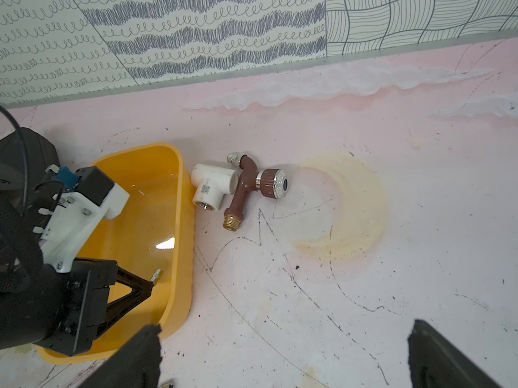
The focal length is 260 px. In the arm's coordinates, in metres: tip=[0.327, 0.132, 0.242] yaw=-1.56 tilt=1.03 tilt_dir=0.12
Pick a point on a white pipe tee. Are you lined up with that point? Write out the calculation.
White pipe tee: at (213, 189)
Going straight down, the gripper lands at: (318, 353)
Offset right in the picture: about -0.131 m
Offset up in the picture: about 0.179 m
Picture right, in the arm's axes = (cos(yaw), sin(yaw)) = (cos(-1.56), sin(-1.56)) = (0.011, -1.000)
Picture up, in the arm's axes = (-sin(yaw), cos(yaw)) = (1.000, 0.011)
Move = offset right * picture right + offset up * picture up = -0.131 * (0.011, -1.000) + 0.179 * (1.000, 0.011) = (0.178, 0.133) m
Goal = tip + move = (0.327, 0.132) + (0.178, 0.133) = (0.505, 0.265) m
Distance to move = sqrt(0.178^2 + 0.133^2) = 0.222 m
Lined up (within 0.02 m)? 0.222 >= 0.02, so no
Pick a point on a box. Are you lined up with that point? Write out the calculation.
Box: at (176, 242)
Going straight down, the gripper lands at: (318, 353)
Offset right in the picture: about -0.151 m
Offset up in the picture: about 0.099 m
Picture right, in the arm's axes = (cos(yaw), sin(yaw)) = (cos(-1.56), sin(-1.56)) = (0.011, -1.000)
Picture up, in the arm's axes = (-sin(yaw), cos(yaw)) = (1.000, 0.011)
Move = offset right * picture right + offset up * picture up = -0.151 * (0.011, -1.000) + 0.099 * (1.000, 0.011) = (0.097, 0.152) m
Goal = tip + move = (0.327, 0.132) + (0.097, 0.152) = (0.424, 0.284) m
Distance to move = sqrt(0.097^2 + 0.152^2) = 0.180 m
Lined up (within 0.02 m)? 0.180 >= 0.02, so no
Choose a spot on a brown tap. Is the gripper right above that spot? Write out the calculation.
Brown tap: at (248, 185)
Going straight down, the gripper lands at: (318, 353)
Offset right in the picture: about -0.084 m
Offset up in the picture: about 0.187 m
Picture right, in the arm's axes = (cos(yaw), sin(yaw)) = (cos(-1.56), sin(-1.56)) = (0.011, -1.000)
Picture up, in the arm's axes = (-sin(yaw), cos(yaw)) = (1.000, 0.011)
Move = offset right * picture right + offset up * picture up = -0.084 * (0.011, -1.000) + 0.187 * (1.000, 0.011) = (0.186, 0.086) m
Goal = tip + move = (0.327, 0.132) + (0.186, 0.086) = (0.513, 0.218) m
Distance to move = sqrt(0.186^2 + 0.086^2) = 0.205 m
Lined up (within 0.02 m)? 0.205 >= 0.02, so no
